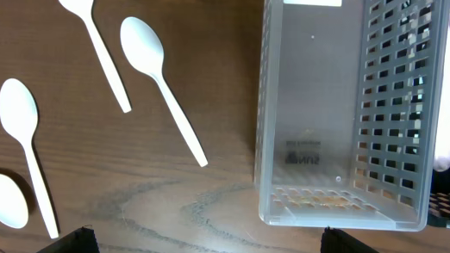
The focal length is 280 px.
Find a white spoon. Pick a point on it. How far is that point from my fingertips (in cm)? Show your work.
Where the fingertips would meet: pixel (203, 243), depth: about 9.5 cm
White spoon: pixel (141, 46), depth: about 28.1 cm
Ahead = object depth - fingertip depth = 28.1 - 9.5 = 18.6 cm
Right of the fingertips: about -6.4 cm
Down from the fingertips: about -13.3 cm
Total distance = sqrt(ahead^2 + right^2 + down^2) = sqrt(18.6^2 + (-6.4)^2 + (-13.3)^2) = 23.7 cm
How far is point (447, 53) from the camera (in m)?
0.283
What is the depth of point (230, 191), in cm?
29.6
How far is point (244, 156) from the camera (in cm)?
29.4
